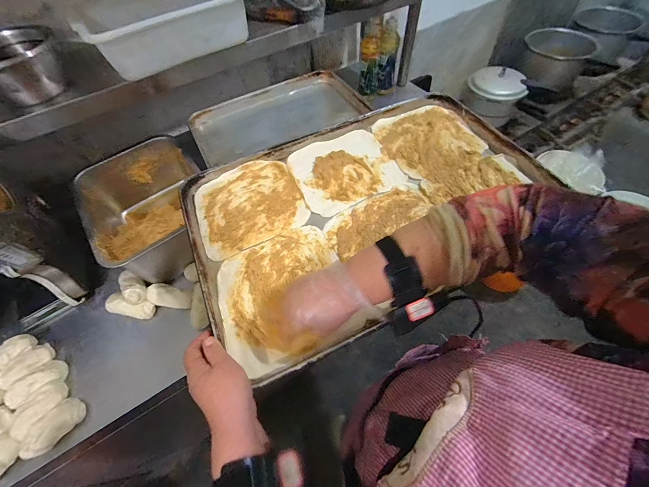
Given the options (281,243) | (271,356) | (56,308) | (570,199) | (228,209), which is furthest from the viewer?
(56,308)

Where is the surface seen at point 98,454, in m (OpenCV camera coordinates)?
(-0.603, 0.563, 0.753)

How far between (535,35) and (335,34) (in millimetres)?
1273

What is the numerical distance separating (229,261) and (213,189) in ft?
0.559

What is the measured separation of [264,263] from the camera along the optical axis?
444 mm

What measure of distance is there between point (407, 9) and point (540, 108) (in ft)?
3.673

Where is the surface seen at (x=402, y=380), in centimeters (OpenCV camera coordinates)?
(11.4, 20.0, 41.4)

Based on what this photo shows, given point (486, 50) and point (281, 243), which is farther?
point (486, 50)

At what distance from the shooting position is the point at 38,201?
0.647 m

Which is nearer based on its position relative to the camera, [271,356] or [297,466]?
[297,466]

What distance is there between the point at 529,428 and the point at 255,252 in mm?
380

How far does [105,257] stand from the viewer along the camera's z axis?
55.1 cm

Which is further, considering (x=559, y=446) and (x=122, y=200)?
(x=122, y=200)

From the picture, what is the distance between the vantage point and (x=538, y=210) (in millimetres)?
263

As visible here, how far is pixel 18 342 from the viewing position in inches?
23.56

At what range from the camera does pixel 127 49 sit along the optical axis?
57.9 cm

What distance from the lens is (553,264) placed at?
0.805 ft

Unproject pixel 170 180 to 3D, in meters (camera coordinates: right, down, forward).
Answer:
(-0.457, -0.185, 0.834)

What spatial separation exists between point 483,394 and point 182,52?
806 millimetres

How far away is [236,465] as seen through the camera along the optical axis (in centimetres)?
27.7

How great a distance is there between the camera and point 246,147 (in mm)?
714

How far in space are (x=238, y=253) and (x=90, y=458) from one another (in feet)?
2.529

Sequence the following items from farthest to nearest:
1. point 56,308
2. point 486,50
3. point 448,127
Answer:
1. point 486,50
2. point 56,308
3. point 448,127
